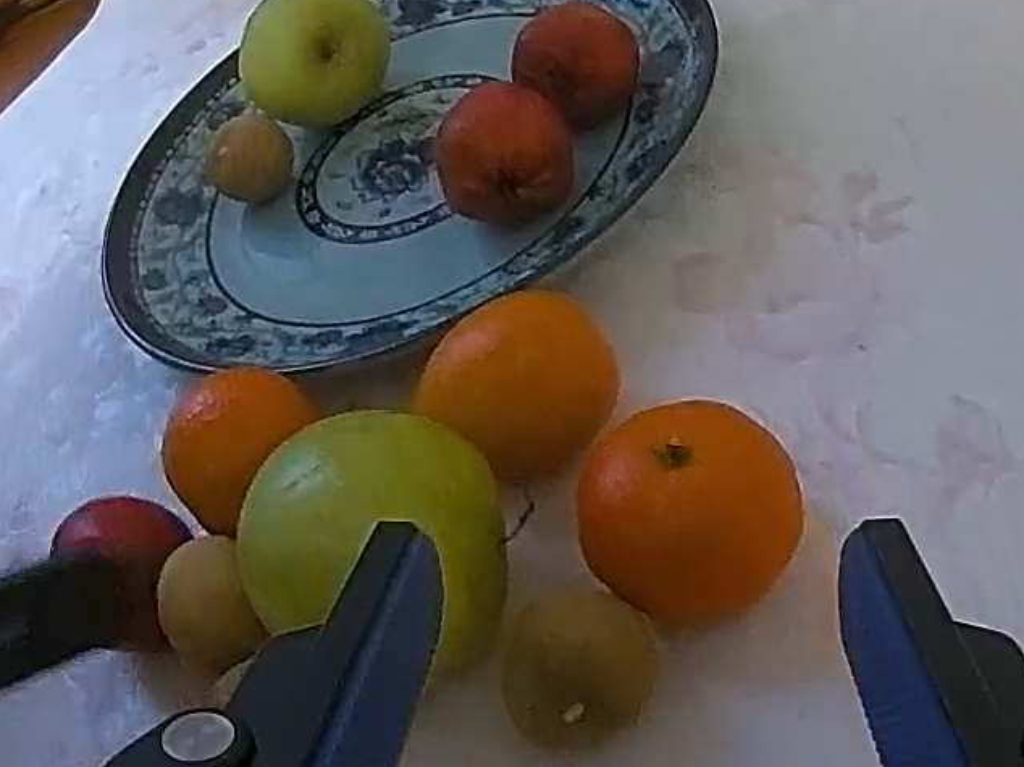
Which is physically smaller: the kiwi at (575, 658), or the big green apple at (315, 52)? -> kiwi
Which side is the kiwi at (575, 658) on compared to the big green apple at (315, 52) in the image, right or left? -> right
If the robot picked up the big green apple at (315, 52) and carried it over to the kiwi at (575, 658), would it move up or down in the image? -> down
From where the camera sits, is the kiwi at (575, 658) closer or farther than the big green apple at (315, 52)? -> closer
